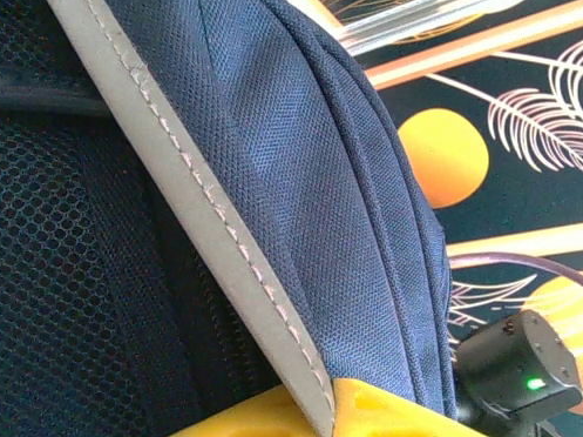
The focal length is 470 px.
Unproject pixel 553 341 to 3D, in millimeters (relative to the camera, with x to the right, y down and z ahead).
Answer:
(184, 86, 312)

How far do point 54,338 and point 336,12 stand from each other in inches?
31.84

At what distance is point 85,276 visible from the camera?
101mm

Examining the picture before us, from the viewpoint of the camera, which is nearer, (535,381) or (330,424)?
(330,424)

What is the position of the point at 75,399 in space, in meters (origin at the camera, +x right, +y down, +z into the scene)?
(-0.045, 0.038, 0.098)

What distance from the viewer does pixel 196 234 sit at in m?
0.08

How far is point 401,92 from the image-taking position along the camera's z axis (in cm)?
85.4

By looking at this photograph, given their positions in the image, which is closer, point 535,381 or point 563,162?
point 535,381

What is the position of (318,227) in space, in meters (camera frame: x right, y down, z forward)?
(0.006, 0.002, 0.109)

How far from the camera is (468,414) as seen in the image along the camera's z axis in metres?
0.32

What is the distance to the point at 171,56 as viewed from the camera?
0.295 ft

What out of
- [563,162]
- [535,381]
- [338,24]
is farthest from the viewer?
[338,24]

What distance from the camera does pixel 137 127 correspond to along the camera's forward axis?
8.1 cm

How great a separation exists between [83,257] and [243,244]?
0.04m

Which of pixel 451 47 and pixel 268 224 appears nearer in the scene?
pixel 268 224

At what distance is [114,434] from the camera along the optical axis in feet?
0.32

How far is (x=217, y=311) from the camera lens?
9.6cm

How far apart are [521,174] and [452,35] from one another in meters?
0.27

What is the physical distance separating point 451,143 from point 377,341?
77.4 cm

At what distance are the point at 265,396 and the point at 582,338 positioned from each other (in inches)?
31.87

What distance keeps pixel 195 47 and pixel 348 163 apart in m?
0.05

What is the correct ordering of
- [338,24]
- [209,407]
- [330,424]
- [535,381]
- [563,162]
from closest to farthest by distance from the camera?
[330,424]
[209,407]
[535,381]
[563,162]
[338,24]

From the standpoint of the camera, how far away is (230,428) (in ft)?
0.23
